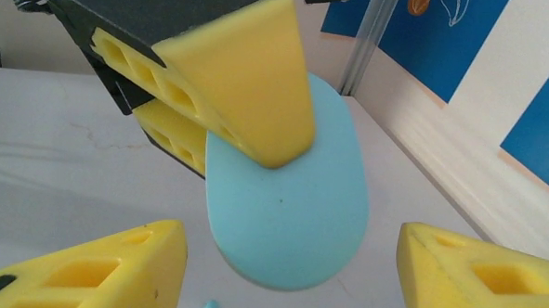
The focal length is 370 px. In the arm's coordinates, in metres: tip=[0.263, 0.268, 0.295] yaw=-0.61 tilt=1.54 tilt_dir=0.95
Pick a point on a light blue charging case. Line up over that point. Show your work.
Light blue charging case: pixel (289, 230)
Spot straight below the gripper: (292, 238)
Offset right in the image ≈ -0.004 m
Offset up in the image ≈ -0.004 m
Image right, in the arm's axes = (cos(yaw), sin(yaw)) = (cos(-0.61), sin(-0.61)) = (0.820, -0.573)
Image up, in the arm's axes = (-sin(yaw), cos(yaw)) = (0.573, 0.820)
Move = offset right × image right + offset up × image up = -0.004 × (0.820, -0.573) + (-0.004) × (0.573, 0.820) = (-0.006, -0.001) m
Goal = tip + move = (0.263, 0.268) + (-0.006, -0.001) = (0.257, 0.267) m
Distance to move = √((-0.006)² + (-0.001)²) = 0.006 m
Lined up to begin with (within 0.02 m)? 0.006 < 0.02, so yes
